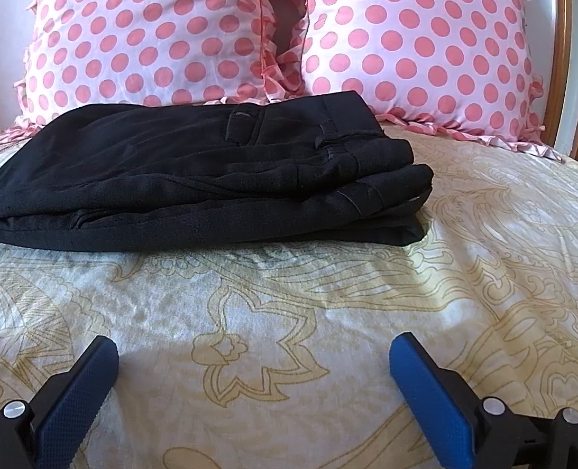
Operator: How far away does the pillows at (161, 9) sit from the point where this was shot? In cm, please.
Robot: 34.8 centimeters.
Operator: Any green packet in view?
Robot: No.
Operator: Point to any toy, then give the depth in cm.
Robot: Can't see any toy.
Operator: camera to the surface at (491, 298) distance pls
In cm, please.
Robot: 13.4 centimeters.
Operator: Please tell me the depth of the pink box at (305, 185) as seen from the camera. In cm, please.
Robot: No pink box in this image.
